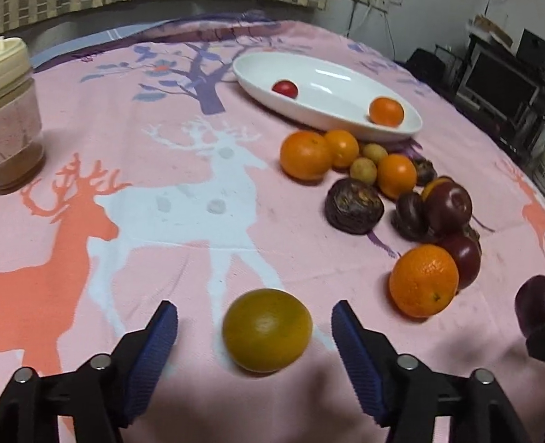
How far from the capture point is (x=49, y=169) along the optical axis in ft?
0.605

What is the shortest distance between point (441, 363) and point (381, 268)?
0.077 meters

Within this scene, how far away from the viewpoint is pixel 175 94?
0.302 meters

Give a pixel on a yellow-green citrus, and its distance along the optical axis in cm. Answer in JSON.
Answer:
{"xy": [266, 331], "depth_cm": 10.6}

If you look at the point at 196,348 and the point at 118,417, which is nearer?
the point at 118,417

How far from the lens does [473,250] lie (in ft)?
0.516

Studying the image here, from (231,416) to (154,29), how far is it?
2.012 ft

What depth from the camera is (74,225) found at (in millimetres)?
152

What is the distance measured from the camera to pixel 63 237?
14.5 cm

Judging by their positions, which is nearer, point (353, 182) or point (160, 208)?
point (160, 208)

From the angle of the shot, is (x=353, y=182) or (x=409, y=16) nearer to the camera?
(x=353, y=182)

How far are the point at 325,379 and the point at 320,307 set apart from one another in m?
0.041

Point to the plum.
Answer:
(537, 305)

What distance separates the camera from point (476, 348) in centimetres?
14.3

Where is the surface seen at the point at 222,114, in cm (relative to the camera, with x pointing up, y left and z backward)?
(11.2, 5.1, -27.9)

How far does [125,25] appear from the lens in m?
0.801

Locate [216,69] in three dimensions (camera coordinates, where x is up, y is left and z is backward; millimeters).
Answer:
(231, 80, -381)

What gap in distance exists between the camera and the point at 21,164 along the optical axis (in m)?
0.161

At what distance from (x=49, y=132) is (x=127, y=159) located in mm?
122
